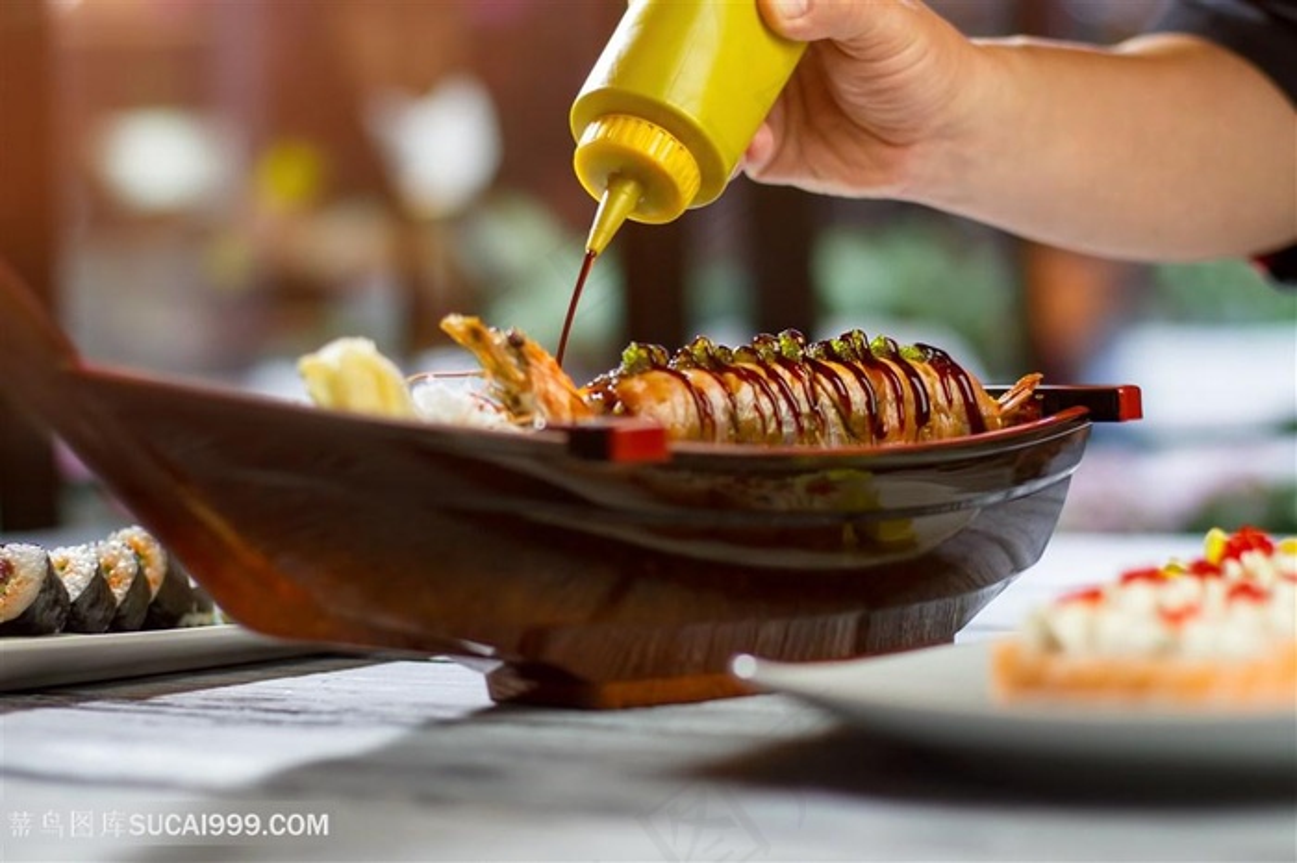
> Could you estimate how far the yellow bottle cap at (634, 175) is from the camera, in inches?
35.0 in
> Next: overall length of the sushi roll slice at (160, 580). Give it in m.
0.041 m
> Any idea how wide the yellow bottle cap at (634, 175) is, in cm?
4.6 cm
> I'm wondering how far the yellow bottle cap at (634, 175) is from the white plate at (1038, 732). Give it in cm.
36.1 cm
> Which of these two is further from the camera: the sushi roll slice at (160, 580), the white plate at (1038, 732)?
the sushi roll slice
